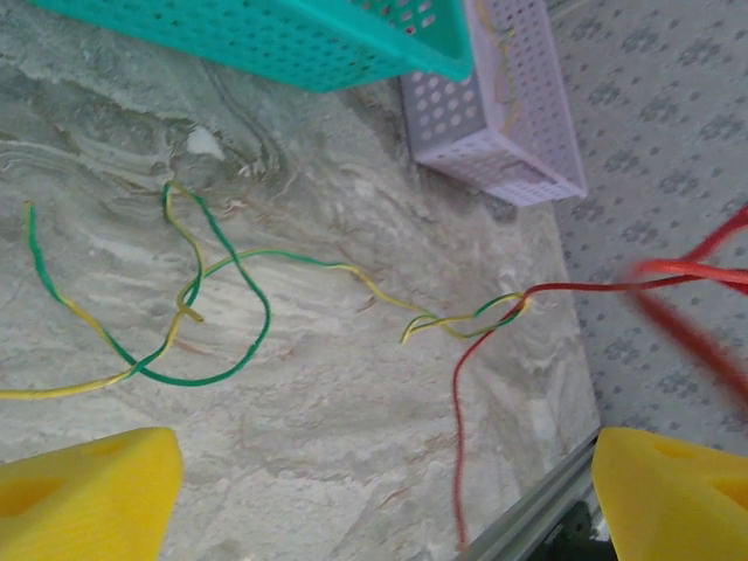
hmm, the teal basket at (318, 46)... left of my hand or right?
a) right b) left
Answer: b) left
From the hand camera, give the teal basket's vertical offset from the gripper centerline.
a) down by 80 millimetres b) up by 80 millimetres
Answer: b) up by 80 millimetres
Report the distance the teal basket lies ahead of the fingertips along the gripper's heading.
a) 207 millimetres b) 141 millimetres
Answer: a) 207 millimetres
